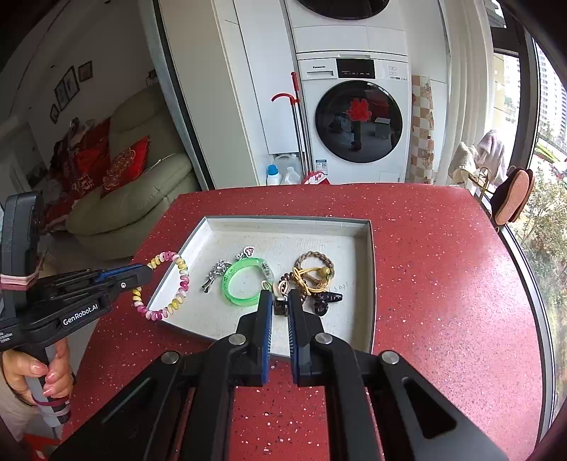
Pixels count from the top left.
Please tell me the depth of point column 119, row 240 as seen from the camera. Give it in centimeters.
Estimated at 100 cm.
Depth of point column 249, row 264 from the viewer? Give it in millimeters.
Around 322 mm.
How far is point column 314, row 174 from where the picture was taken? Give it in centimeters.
Maybe 114 cm.
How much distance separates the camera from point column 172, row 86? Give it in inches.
Looks like 30 in.
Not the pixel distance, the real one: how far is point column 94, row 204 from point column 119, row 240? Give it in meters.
Around 0.36 m.
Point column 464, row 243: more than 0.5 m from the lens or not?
No
